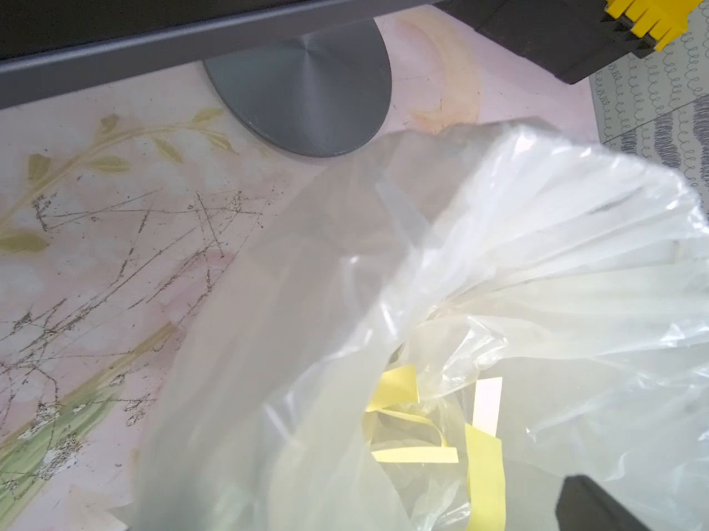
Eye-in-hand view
Which gripper-frame move puts the fingers right at the yellow note seen at <485, 530>?

The move is 0.059 m to the right, 0.132 m down and 0.075 m forward.

